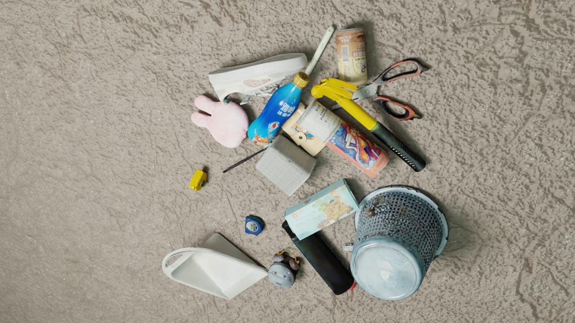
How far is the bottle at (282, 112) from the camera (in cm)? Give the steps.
Edges: (305, 73), (253, 142)
True size parallel to the image plane: about 19.9 cm
Size in pixels = sqrt((305 - 253)^2 + (142 - 73)^2) = 86 px
Focal length: about 410 px
Depth = focal length * true size / size in pixels = 410 * 19.9 / 86 = 94.9 cm
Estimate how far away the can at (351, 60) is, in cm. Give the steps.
Edges: (353, 27), (358, 86)
True size parallel to the image plane: about 12.1 cm
Size in pixels = sqrt((358 - 353)^2 + (86 - 27)^2) = 59 px
Depth = focal length * true size / size in pixels = 410 * 12.1 / 59 = 84.1 cm
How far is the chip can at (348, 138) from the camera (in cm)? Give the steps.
Edges: (304, 111), (383, 167)
True size parallel to the image plane: about 21.9 cm
Size in pixels = sqrt((383 - 304)^2 + (167 - 111)^2) = 97 px
Depth = focal length * true size / size in pixels = 410 * 21.9 / 97 = 92.6 cm
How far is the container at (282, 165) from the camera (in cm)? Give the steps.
Edges: (266, 148), (306, 180)
True size parallel to the image plane: about 12.4 cm
Size in pixels = sqrt((306 - 266)^2 + (180 - 148)^2) = 51 px
Depth = focal length * true size / size in pixels = 410 * 12.4 / 51 = 99.7 cm
